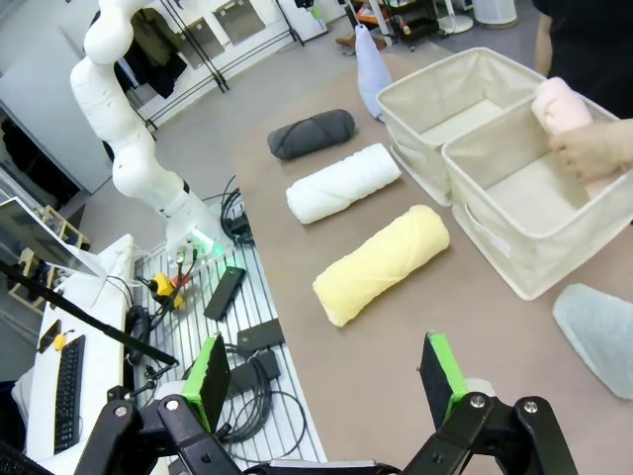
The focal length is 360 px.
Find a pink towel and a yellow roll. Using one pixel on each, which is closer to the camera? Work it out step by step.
Pink towel: at (561, 111), depth ~ 42.6 cm
Yellow roll: at (403, 246), depth ~ 51.5 cm
Comparison: 42.6 < 51.5
Answer: pink towel
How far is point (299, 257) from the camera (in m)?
0.679
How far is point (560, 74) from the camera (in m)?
0.562
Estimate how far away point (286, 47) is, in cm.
391.1
